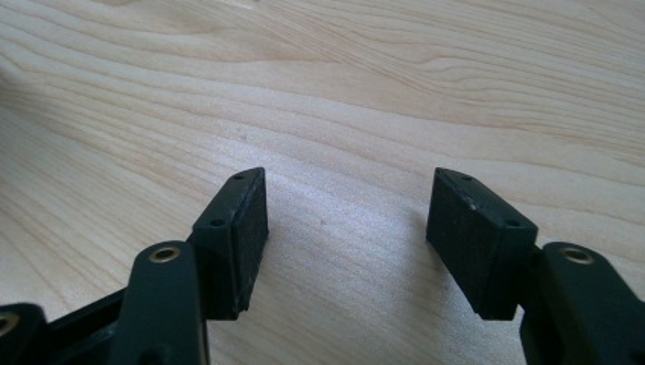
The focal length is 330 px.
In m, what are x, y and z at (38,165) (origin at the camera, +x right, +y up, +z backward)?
(-0.107, 0.006, -0.124)

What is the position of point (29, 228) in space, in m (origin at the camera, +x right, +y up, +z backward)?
(-0.099, -0.016, -0.111)

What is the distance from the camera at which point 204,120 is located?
13.5 cm

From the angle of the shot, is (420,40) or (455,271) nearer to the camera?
(455,271)

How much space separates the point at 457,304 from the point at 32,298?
0.13 meters

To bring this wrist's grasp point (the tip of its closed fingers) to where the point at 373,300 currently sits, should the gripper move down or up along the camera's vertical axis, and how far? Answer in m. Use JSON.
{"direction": "down", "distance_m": 0.030}

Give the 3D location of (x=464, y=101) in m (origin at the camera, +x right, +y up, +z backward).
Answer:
(0.062, 0.035, -0.143)

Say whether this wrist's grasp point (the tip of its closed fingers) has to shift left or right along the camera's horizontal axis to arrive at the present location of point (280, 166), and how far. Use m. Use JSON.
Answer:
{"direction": "left", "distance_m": 0.024}

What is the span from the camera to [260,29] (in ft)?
0.54

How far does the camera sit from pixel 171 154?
0.13 m

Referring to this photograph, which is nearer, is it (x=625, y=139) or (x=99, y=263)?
(x=99, y=263)

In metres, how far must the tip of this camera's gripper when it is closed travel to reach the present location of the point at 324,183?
0.01

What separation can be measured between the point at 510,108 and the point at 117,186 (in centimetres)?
16.0

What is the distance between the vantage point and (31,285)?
102 millimetres

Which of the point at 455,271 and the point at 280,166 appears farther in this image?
the point at 280,166

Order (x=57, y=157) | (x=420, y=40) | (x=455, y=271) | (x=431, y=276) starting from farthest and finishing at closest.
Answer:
(x=420, y=40) > (x=57, y=157) > (x=431, y=276) > (x=455, y=271)

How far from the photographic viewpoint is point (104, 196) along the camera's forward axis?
0.386 feet

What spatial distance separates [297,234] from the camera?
112 mm

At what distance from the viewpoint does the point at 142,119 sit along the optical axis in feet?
0.44

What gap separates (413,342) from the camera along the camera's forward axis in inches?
3.75

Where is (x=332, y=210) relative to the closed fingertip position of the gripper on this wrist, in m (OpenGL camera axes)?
(-0.005, -0.003, -0.004)

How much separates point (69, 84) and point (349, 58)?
12.5cm

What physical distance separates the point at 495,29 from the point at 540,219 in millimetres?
104

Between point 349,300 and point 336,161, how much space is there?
5.1 centimetres

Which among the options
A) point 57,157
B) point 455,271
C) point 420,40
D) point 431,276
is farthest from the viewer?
point 420,40

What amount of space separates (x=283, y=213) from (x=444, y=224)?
2.12 inches

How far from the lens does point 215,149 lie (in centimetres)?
12.8
